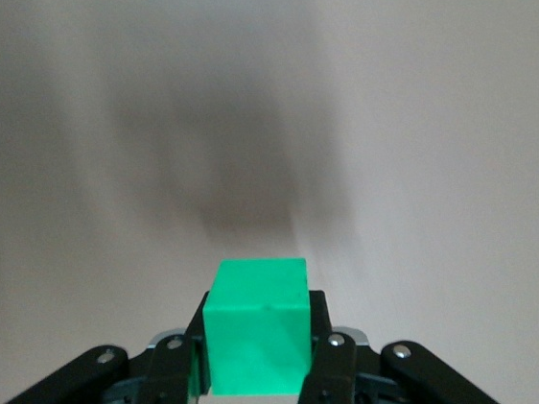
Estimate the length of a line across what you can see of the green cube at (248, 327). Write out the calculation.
True size ≈ 3.4 cm
Endpoints: (205, 329), (310, 325)
Apparent size = √((310 − 205)² + (329 − 325)²) = 105 px
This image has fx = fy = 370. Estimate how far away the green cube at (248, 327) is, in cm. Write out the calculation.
Depth = focal length × true size / apparent size = 370 × 3.4 / 105 = 12.0 cm
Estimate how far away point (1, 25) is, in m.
0.207
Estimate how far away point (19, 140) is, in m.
0.210
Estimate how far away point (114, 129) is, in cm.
21.1
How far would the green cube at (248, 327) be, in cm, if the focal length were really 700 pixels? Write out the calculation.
Depth = focal length × true size / apparent size = 700 × 3.4 / 105 = 22.7 cm
